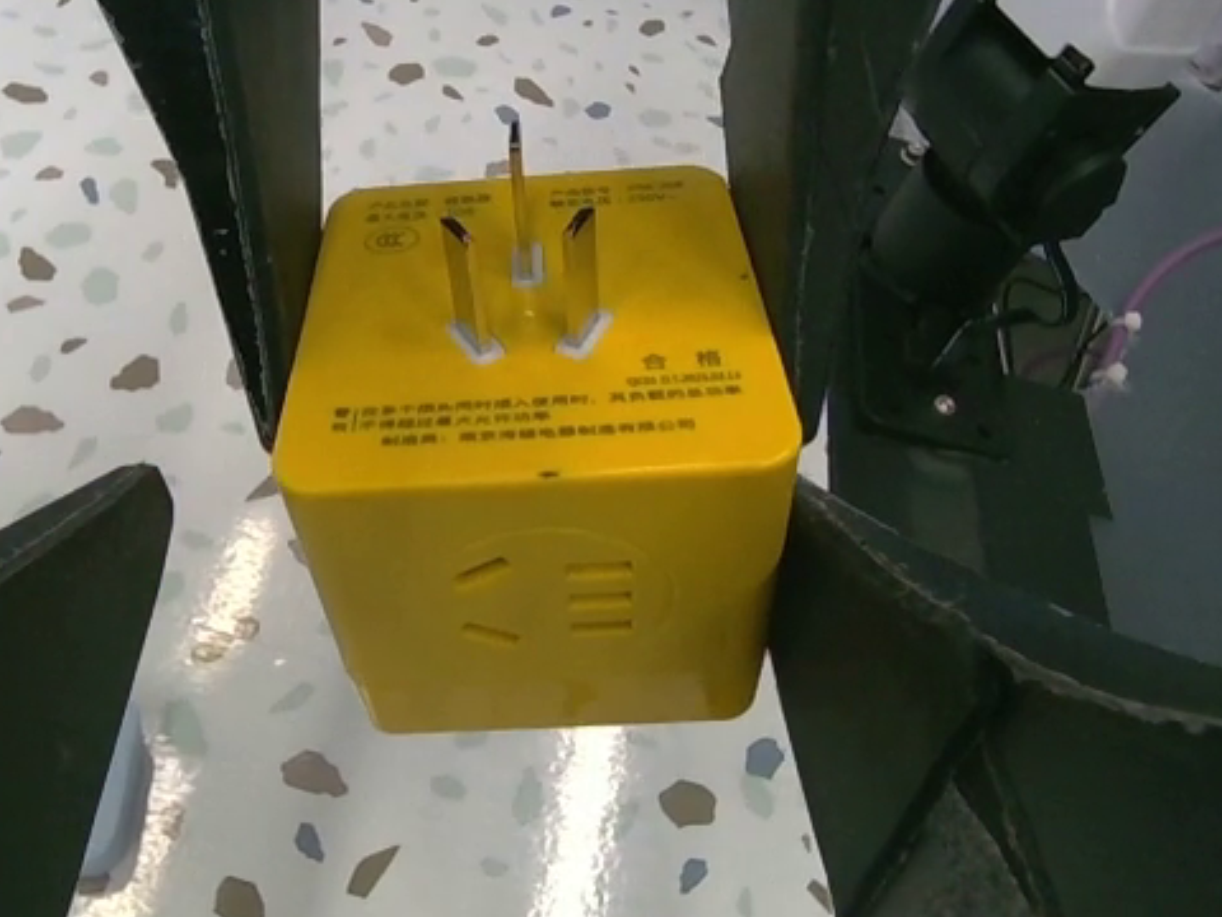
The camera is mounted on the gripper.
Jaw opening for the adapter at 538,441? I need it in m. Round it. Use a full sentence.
The real width of the adapter at 538,441 is roughly 0.06 m.
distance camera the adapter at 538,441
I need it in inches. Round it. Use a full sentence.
The camera sees the adapter at 538,441 at a depth of 4 in.
